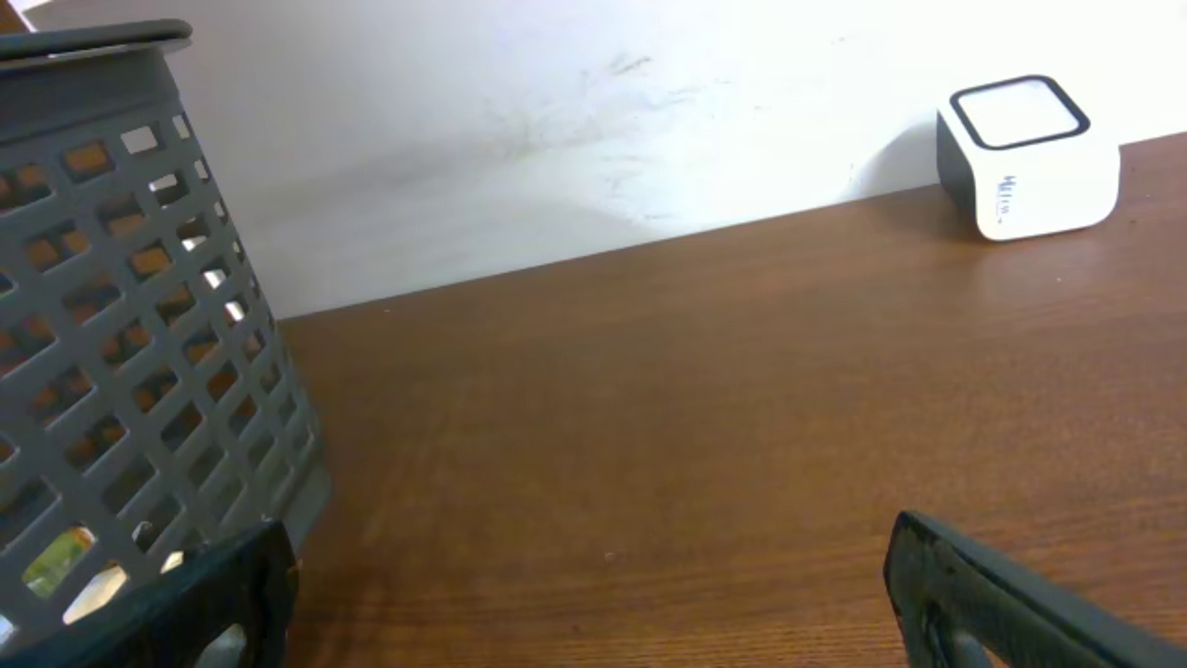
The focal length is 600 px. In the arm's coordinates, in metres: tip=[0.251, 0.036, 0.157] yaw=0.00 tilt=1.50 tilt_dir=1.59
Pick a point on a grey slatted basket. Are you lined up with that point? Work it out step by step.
Grey slatted basket: pixel (162, 429)
Where the gripper would land, going straight down: below the image
Offset right in the image ≈ -0.211 m
Offset up in the image ≈ 0.145 m
Image right, in the arm's axes = (cos(yaw), sin(yaw)) = (cos(0.00), sin(0.00)) = (1.000, 0.000)
Image up, in the arm's axes = (-sin(yaw), cos(yaw)) = (0.000, 1.000)
Move = offset right × image right + offset up × image up = -0.211 × (1.000, 0.000) + 0.145 × (0.000, 1.000) = (-0.211, 0.145) m
New position = tip + move = (0.251, 0.036) + (-0.211, 0.145) = (0.040, 0.181) m
Distance to move = √((-0.211)² + 0.145²) = 0.256 m
Lined up (within 0.02 m)? 0.256 ≥ 0.02, so no
